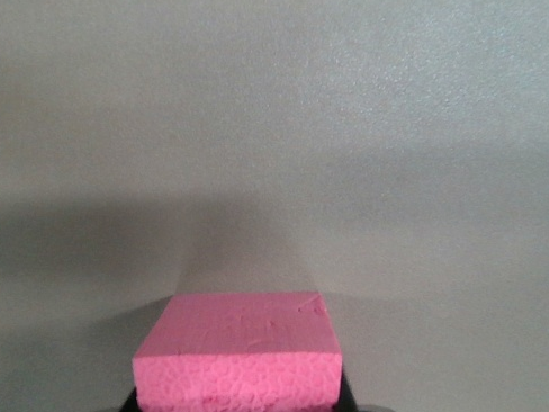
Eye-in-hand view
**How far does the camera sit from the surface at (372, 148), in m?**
Somewhere near 0.171 m.

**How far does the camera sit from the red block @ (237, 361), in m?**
Somewhere near 0.119 m.

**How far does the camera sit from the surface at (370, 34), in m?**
Somewhere near 0.165 m.

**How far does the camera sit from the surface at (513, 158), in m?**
Somewhere near 0.174 m.

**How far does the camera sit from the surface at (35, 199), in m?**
Somewhere near 0.167 m.

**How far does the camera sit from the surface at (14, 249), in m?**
Somewhere near 0.169 m.

